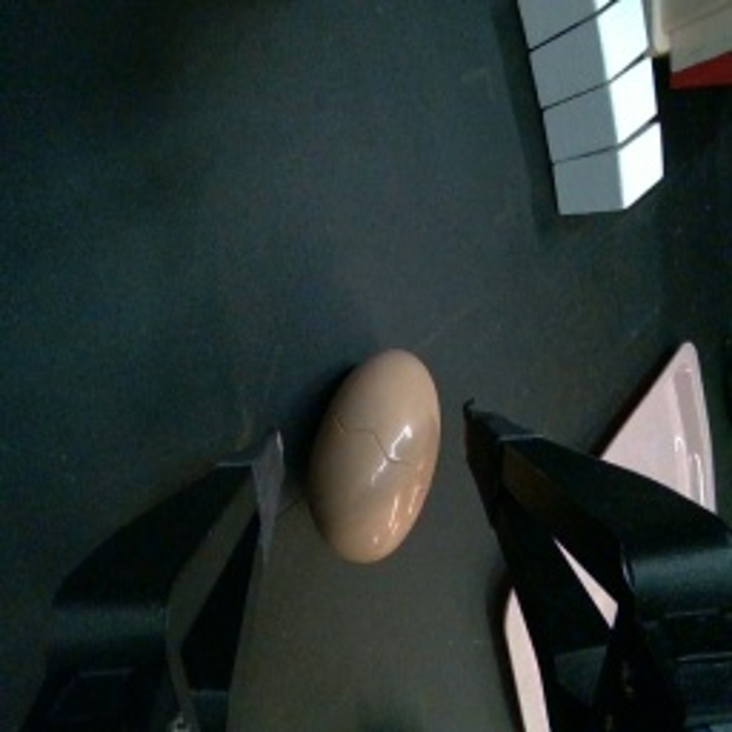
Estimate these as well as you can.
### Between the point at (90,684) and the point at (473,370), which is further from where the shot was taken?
the point at (473,370)

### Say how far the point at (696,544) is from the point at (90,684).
9.9cm

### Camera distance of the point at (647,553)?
7.3cm

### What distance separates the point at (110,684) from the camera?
6.8cm

